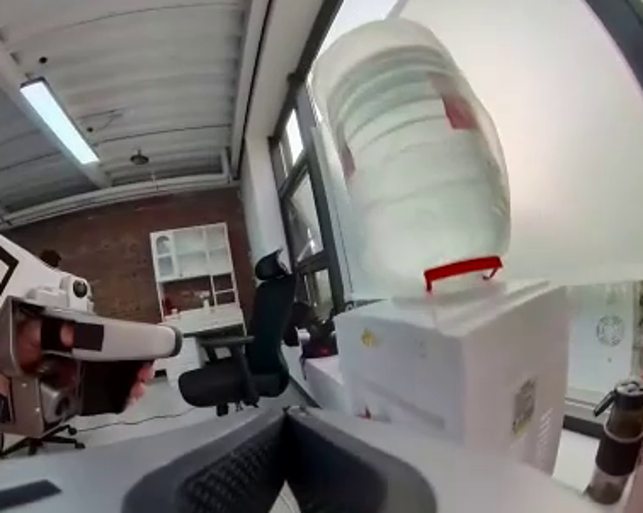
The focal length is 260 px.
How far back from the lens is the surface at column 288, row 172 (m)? 2.565 m
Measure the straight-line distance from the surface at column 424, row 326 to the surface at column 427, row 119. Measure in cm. 26.9 cm
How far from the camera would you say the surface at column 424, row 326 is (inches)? 10.4 in
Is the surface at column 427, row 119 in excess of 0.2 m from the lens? Yes
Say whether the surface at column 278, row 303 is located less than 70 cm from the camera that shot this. No
